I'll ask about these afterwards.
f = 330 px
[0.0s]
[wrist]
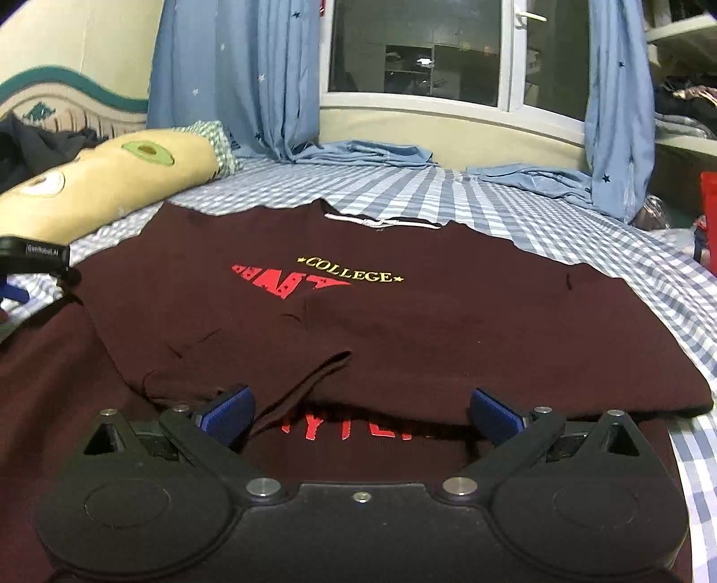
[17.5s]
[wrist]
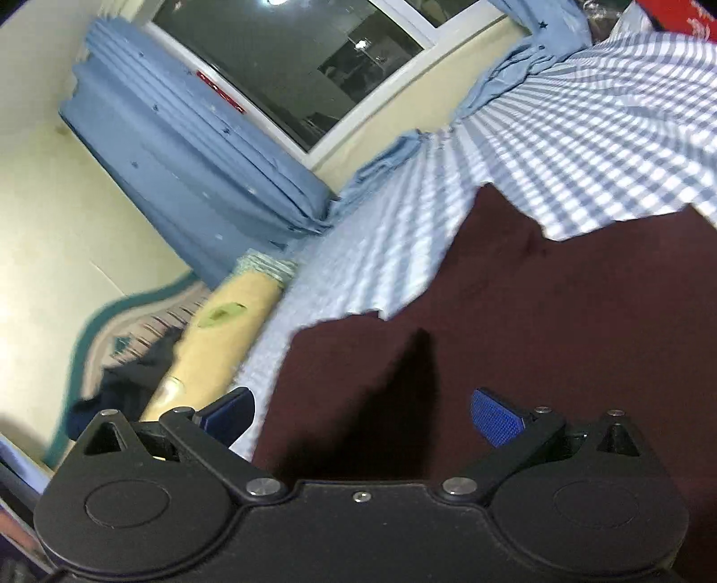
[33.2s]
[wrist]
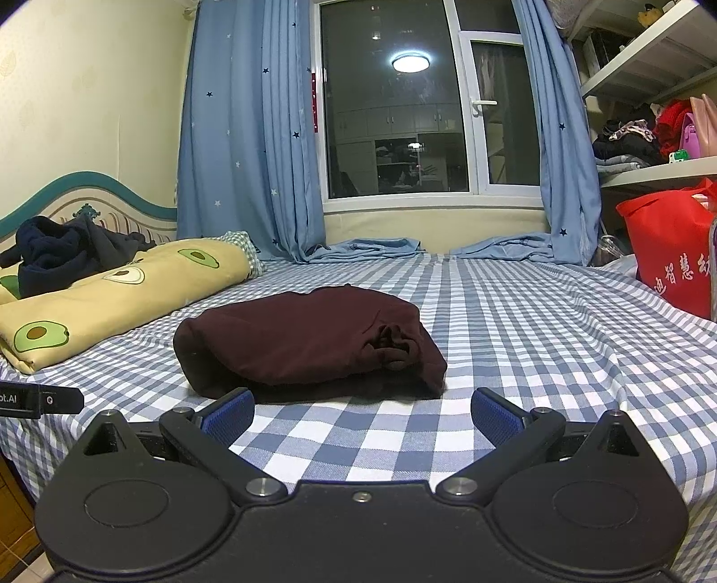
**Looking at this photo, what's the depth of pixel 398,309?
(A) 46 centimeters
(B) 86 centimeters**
A

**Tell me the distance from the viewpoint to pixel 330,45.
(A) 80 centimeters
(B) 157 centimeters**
B

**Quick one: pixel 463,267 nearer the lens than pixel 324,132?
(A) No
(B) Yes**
B

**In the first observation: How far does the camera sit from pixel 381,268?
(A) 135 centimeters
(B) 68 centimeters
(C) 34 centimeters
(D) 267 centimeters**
C

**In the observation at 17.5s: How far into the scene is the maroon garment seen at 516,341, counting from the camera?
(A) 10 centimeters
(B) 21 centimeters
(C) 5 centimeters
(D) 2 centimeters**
B

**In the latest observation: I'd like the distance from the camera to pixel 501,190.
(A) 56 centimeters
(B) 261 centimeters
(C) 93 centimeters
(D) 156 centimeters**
D

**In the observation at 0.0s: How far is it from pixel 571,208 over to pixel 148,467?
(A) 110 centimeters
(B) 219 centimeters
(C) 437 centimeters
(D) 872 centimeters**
A

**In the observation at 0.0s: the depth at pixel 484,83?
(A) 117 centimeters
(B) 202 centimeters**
A

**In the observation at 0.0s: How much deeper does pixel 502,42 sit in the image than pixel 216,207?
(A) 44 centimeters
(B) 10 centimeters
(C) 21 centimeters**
A

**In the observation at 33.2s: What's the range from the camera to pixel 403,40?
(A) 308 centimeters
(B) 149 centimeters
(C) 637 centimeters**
B

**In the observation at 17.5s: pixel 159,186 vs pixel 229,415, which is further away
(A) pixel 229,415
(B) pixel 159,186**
B

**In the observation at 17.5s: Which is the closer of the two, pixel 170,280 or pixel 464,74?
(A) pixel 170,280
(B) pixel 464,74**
B

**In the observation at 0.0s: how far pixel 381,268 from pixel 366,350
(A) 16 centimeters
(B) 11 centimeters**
A

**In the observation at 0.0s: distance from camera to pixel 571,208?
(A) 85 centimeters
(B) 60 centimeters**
A

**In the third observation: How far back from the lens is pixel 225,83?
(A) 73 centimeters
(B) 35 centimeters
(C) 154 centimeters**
C

